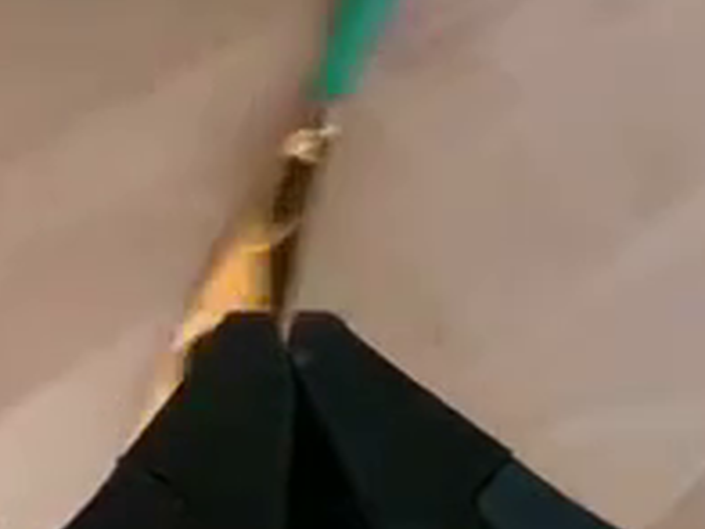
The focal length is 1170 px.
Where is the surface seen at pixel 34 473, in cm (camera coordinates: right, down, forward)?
(-6.2, 4.1, 22.3)

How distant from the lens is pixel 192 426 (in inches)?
3.20

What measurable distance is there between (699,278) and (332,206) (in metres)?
0.09

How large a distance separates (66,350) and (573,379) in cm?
11.0

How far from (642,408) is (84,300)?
12.2 centimetres

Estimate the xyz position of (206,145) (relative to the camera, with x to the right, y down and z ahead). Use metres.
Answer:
(-0.034, -0.027, 0.267)

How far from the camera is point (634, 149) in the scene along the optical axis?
0.30 m

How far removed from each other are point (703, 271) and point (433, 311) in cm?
6.9

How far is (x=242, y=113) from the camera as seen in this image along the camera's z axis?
10.77 inches

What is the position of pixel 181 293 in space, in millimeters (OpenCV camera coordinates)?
(-37, 6, 249)

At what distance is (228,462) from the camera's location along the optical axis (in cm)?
7.6

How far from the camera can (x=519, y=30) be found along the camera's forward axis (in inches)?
12.14

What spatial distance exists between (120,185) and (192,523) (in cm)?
19.6

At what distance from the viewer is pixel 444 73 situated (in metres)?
0.29

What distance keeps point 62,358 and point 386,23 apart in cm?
12.2

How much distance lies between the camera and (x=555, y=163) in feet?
0.96

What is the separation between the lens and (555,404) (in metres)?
0.26

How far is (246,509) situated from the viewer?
7.0cm
